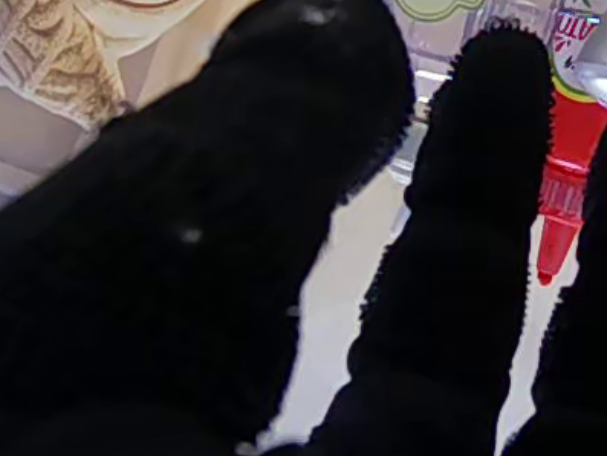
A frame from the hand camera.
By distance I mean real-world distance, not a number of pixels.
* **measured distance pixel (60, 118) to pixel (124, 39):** 6.5 cm.
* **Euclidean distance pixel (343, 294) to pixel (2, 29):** 29.0 cm.
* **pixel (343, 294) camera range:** 49.2 cm.
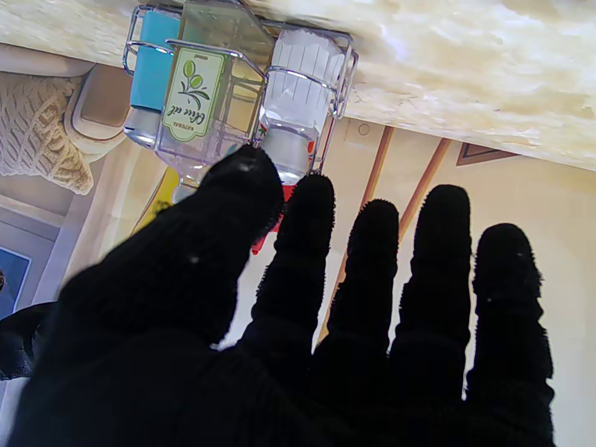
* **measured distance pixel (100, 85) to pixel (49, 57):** 11.1 cm.
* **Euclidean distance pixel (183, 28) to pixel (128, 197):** 32.9 cm.
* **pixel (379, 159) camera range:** 41.6 cm.
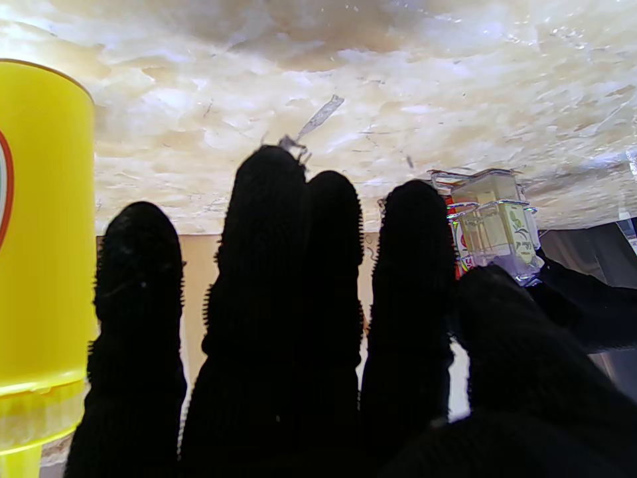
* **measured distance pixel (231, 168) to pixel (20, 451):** 18.7 cm.
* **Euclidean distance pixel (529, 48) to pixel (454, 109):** 5.1 cm.
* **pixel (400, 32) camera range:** 14.5 cm.
